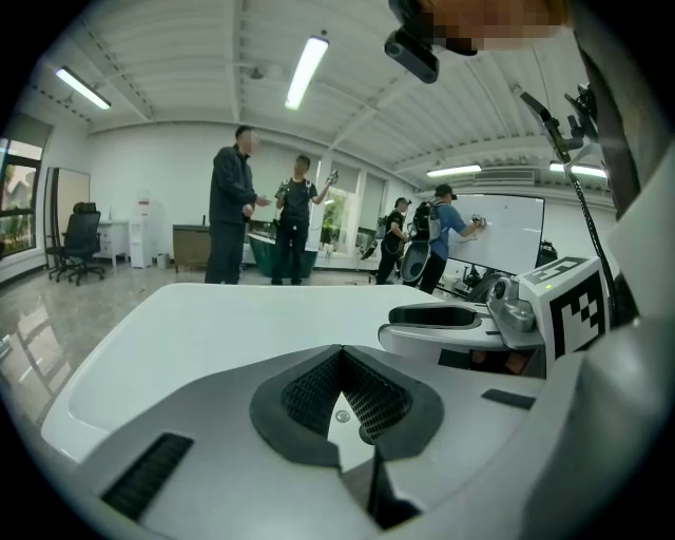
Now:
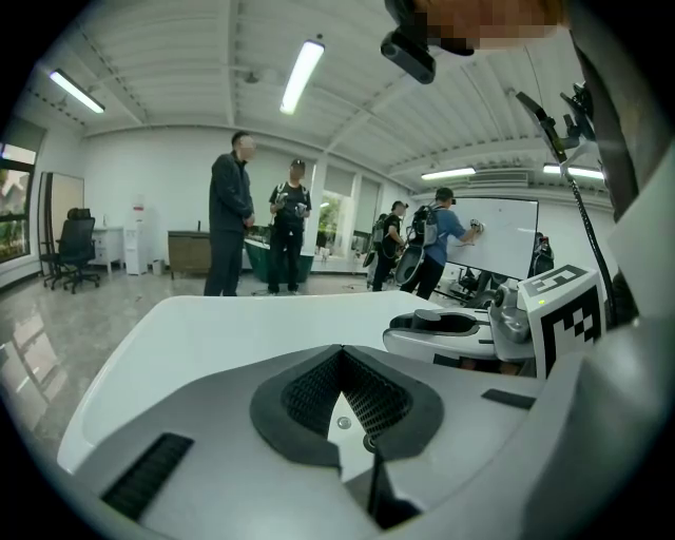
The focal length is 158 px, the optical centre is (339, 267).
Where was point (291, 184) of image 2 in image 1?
[295, 179]
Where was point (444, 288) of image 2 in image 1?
[449, 286]
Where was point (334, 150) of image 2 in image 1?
[339, 146]
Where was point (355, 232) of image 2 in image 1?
[360, 229]
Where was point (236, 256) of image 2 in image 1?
[236, 248]
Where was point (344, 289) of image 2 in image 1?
[347, 284]
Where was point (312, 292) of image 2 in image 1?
[313, 285]
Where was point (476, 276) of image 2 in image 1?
[481, 275]
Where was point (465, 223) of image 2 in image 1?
[466, 217]
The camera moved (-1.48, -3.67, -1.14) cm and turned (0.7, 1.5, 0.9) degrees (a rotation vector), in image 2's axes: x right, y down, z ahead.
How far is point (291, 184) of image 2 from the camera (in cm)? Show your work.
Match in image 1: (295, 179)
Lens distortion: too large to triangulate
Depth: about 168.5 cm
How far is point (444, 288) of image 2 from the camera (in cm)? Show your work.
Match in image 1: (449, 286)
Lens distortion: too large to triangulate
Depth: about 311.2 cm
